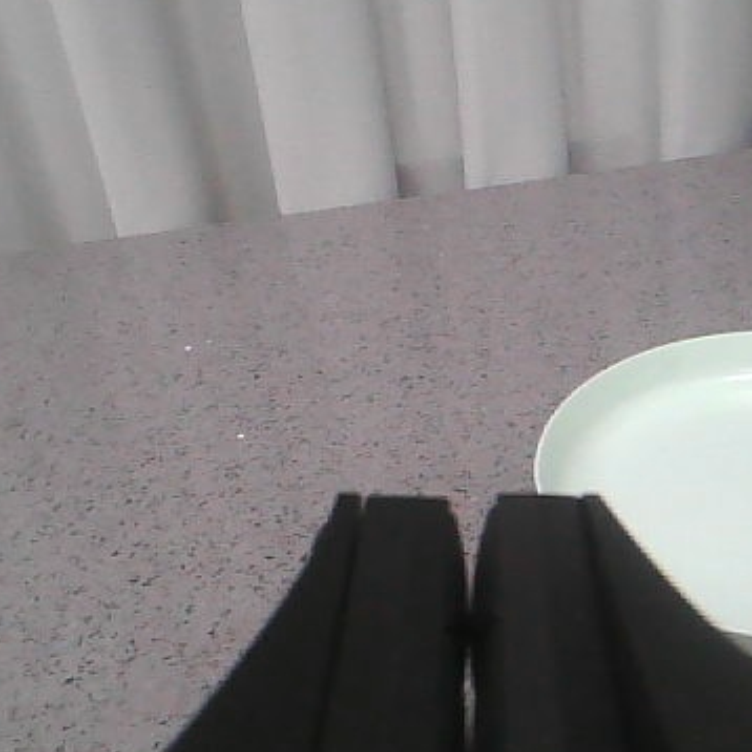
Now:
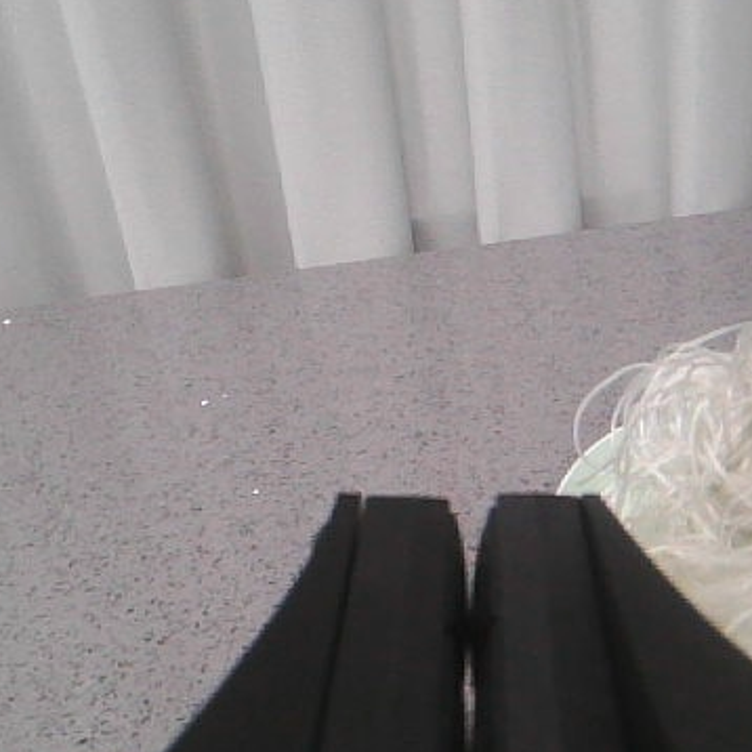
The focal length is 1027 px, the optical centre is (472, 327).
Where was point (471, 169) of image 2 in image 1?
[457, 112]
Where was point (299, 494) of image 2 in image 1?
[284, 438]
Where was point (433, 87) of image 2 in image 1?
[418, 28]
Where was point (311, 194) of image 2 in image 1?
[295, 138]
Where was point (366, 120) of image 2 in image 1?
[350, 62]
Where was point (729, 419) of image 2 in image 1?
moved
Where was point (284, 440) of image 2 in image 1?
[269, 384]
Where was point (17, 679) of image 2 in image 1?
[3, 621]
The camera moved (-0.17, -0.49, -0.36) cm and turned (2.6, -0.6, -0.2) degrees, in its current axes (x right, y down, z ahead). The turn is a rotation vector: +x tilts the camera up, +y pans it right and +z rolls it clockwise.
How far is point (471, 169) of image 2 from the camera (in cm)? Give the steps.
Same point in image 1: (457, 112)
Lens distortion: small
Corrected for the turn = (457, 112) rotated by (-2.6, 0.6, 0.2) degrees = (469, 160)
Parallax in y = 160 - 169 = -9 px, too small to triangulate
Depth by eye ≈ 73.1 cm
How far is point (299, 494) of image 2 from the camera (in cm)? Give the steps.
Same point in image 1: (284, 438)
Lens distortion: small
Corrected for the turn = (284, 438) rotated by (-2.6, 0.6, 0.2) degrees = (294, 485)
Parallax in y = 485 - 494 = -9 px, too small to triangulate
Depth by eye ≈ 47.1 cm
